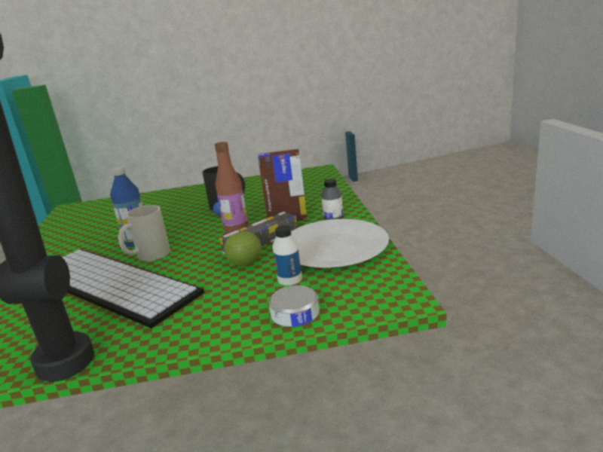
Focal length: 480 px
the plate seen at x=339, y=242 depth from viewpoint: 108.0 cm
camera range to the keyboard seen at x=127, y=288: 96.3 cm
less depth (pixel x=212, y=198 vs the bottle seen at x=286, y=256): the bottle seen at x=286, y=256
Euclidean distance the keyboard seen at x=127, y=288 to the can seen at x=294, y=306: 37.0 cm
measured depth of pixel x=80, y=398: 205.6 cm
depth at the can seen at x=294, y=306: 80.5 cm
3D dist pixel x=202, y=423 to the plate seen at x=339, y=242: 115.2 cm
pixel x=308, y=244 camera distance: 108.7 cm
